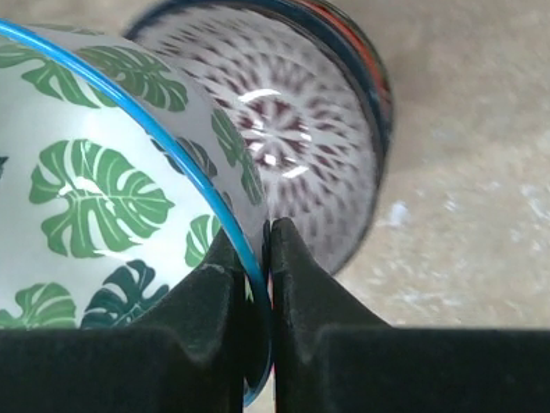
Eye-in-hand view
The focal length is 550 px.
How far is the spot at pixel (394, 71) from me, looking through this camera? Answer in a sentence.
It's 28.5 cm away.
I want the one farther from the camera, the spot at pixel (112, 296) or the spot at pixel (524, 242). Answer in a sentence.
The more distant is the spot at pixel (524, 242).
Between the spot at pixel (394, 71) and the spot at pixel (227, 102), what's the distance? Tell me briefly.
Approximately 9.9 cm.
Depth reading at the spot at pixel (223, 11)? Tell me briefly.
18.2 cm from the camera.
Give the depth of the spot at pixel (227, 102) relative to the camera. Answer in a sentence.
That's 23.9 cm.
Order the spot at pixel (251, 285) and the spot at pixel (507, 287) by distance to the camera: which is closest? Answer in a sentence.
The spot at pixel (251, 285) is closer to the camera.
how far is it the spot at pixel (112, 296) to the spot at pixel (223, 11)
Tell me briefly.
Roughly 10.0 cm.
